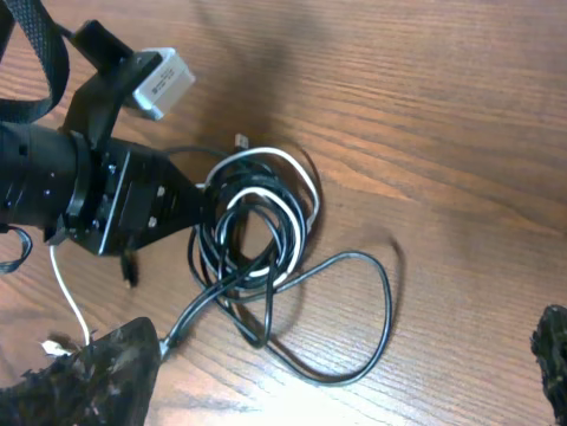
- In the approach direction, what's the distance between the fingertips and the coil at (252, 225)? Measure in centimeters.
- Along the tool axis, the coil at (252, 225) sits beyond the tool tip by 21.9 cm.
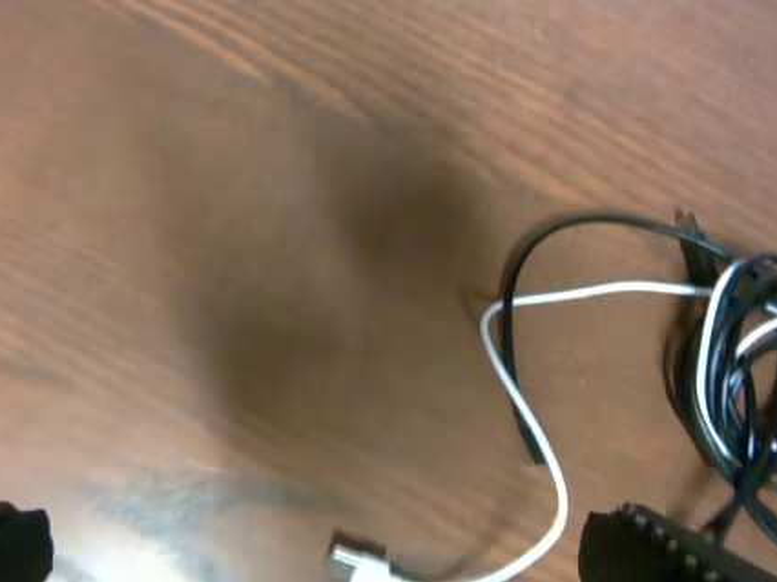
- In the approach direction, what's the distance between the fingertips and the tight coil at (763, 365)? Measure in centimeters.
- Along the tool axis, the tight coil at (763, 365) sits beyond the tool tip by 20.2 cm.
